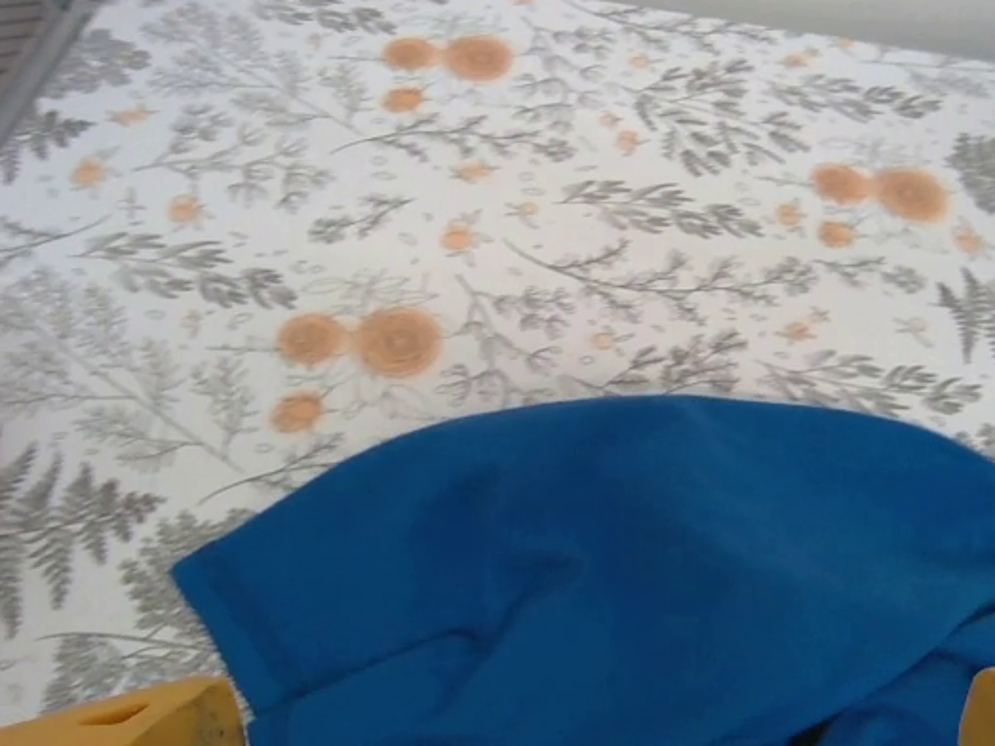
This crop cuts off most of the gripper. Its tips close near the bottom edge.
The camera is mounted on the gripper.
In order to align with the blue cloth at pixel (527, 646), should the arm translate left or right? Use a full sentence.
To grasp the blue cloth at pixel (527, 646), the jaws have to slide left.

What distance along the pointing axis separates the jaws from the blue cloth at pixel (527, 646)? Use a full sentence.
The approach-axis offset between the TCP and the blue cloth at pixel (527, 646) is 13.3 cm.

